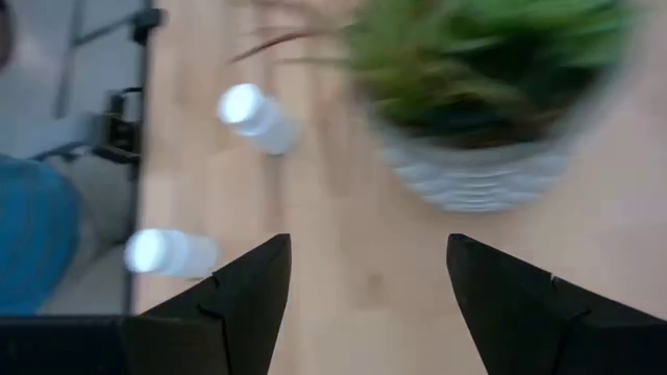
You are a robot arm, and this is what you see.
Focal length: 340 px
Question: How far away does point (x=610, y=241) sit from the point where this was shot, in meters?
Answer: 0.224

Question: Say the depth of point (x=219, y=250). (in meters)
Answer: 0.333

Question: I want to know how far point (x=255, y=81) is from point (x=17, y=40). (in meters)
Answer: 3.115

